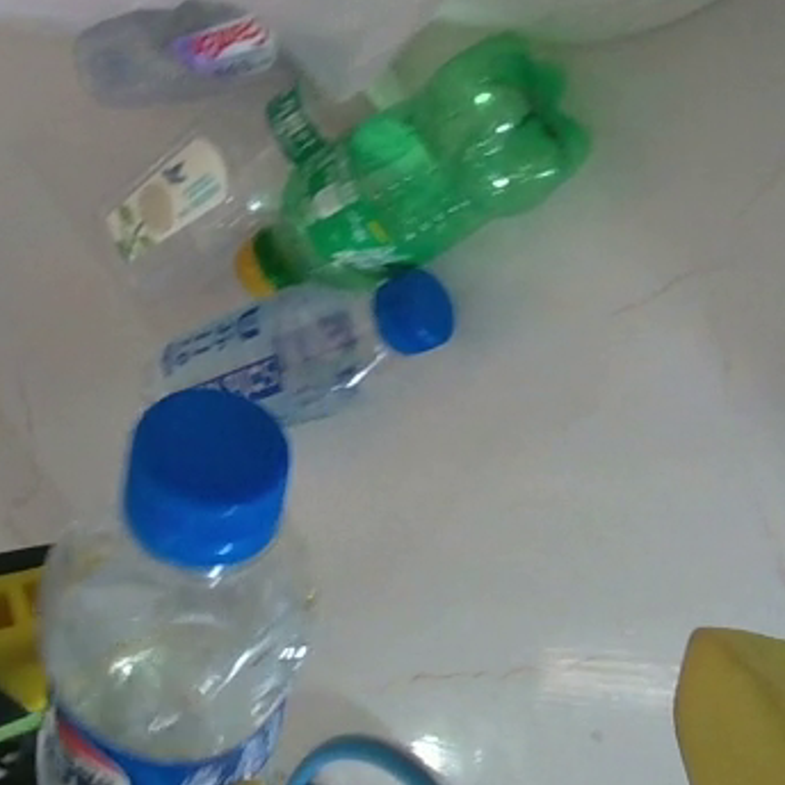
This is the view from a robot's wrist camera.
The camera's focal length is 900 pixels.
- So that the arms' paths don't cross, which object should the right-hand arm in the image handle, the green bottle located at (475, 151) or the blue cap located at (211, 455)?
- the green bottle
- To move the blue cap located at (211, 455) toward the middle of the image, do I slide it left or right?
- right
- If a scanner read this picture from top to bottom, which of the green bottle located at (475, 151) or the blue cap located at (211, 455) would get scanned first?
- the green bottle
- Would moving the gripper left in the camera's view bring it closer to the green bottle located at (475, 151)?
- no
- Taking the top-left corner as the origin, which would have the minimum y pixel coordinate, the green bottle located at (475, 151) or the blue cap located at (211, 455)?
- the green bottle
